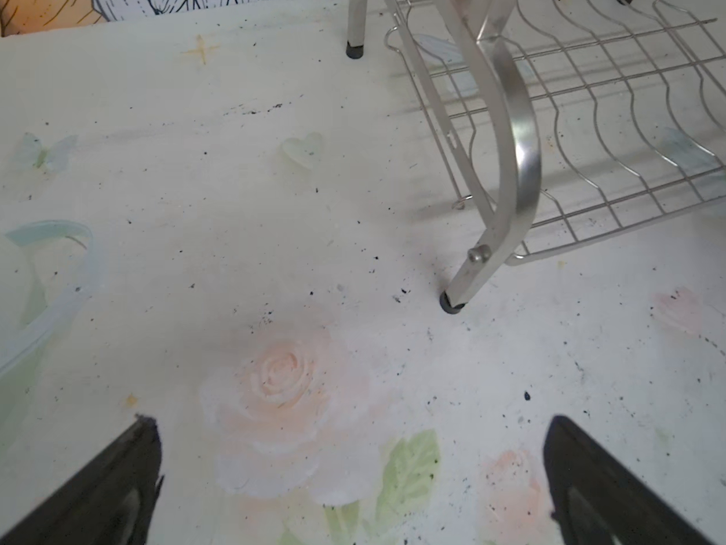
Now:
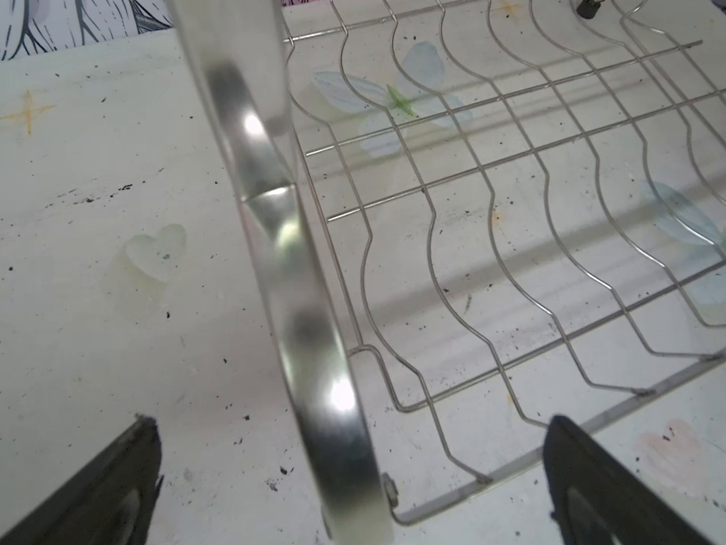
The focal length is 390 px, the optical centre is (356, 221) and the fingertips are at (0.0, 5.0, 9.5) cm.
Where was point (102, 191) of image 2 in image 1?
[261, 107]
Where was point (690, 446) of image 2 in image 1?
[691, 303]
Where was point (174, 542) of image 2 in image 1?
[334, 325]
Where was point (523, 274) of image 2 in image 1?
[578, 167]
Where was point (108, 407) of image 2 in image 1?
[282, 243]
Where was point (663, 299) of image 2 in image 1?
[676, 186]
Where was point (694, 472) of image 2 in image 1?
[692, 320]
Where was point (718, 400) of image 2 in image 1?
[713, 277]
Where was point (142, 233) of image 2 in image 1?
[293, 137]
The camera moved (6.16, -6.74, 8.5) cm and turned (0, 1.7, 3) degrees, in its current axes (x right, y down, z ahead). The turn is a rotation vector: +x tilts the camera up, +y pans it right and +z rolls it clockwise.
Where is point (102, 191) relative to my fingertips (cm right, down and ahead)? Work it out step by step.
Match in image 1: (261, 107)
Lens distortion: small
Corrected for the turn = (261, 107) rotated by (0, -1.7, -3) degrees = (243, 112)
Disparity in x = 243 - 102 = 141 px
Pixels from centre = 243 - 356 = -113 px
Depth = (focal length * move right - pixels from centre * move ahead) / disparity = (390 * 6.16 - (-113) * 8.5) / 141 = (2402.4 - (-960.5)) / 141 = 3362.9 / 141 = 23.9 cm
Right of the camera = (x - centre x) * depth / focal length = (102 - 356) * 23.9 / 390 = -15.6 cm
Down from the camera = (y - centre y) * depth / focal length = (191 - 221) * 23.9 / 390 = -1.8 cm
From the fingertips = (right, down, depth) - fingertips = (-15.6, -1.8, 23.9) - (0.0, 5.0, 9.5) = (-15.6, -6.8, 14.4) cm
Between the fingers? no
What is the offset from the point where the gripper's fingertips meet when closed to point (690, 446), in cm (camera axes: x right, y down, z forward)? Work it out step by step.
Match in image 1: (691, 303)
Lens distortion: small
Corrected for the turn = (691, 303) rotated by (0, -1.7, -3) degrees = (675, 284)
Disparity in y = 284 - 446 = -162 px
Pixels from centre = 284 - 221 = 63 px
Depth = (focal length * move down - pixels from centre * move ahead) / disparity = (390 * (-6.74) - 63 * 8.5) / (-162) = (-2628.6 - 535.5) / (-162) = -3164.1 / (-162) = 19.5 cm
Right of the camera: about 16.7 cm
Down from the camera: about 10.5 cm
From the fingertips = (right, down, depth) - fingertips = (16.7, 10.5, 19.5) - (0.0, 5.0, 9.5) = (16.7, 5.5, 10.0) cm
Between the fingers? no
